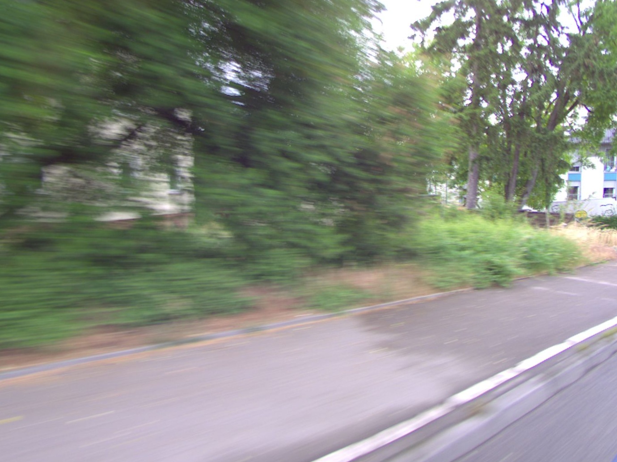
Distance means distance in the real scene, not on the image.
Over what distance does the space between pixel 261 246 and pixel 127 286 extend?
6.72 ft

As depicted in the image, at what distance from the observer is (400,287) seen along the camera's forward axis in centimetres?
691

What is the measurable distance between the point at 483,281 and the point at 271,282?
14.2 feet

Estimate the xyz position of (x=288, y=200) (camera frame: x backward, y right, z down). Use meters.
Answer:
(-6.08, -0.29, -0.41)

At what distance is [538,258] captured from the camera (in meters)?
10.3

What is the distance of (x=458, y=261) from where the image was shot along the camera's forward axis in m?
8.24

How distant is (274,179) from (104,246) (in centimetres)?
243

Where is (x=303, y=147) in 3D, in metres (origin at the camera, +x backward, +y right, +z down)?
(-6.01, -0.07, -1.09)

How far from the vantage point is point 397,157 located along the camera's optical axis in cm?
712

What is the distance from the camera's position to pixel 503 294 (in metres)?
7.61

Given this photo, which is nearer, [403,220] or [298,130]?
[298,130]

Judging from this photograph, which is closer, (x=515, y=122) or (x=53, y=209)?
(x=53, y=209)

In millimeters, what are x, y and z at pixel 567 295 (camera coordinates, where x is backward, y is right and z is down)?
(-7899, 4452, 1069)

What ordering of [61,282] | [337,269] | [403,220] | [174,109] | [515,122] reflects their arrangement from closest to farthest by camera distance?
[61,282], [174,109], [337,269], [403,220], [515,122]

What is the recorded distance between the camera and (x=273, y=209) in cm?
581

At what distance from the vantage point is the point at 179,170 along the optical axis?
16.5 feet

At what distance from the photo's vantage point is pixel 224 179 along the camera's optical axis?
5055 millimetres

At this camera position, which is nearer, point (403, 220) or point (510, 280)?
point (403, 220)

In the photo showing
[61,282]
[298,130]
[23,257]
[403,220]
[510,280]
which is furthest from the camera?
[510,280]

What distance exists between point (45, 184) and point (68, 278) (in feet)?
3.42

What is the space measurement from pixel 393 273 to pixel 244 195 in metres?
3.01

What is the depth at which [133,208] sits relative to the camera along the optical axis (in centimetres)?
460

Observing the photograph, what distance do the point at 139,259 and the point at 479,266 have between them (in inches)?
246
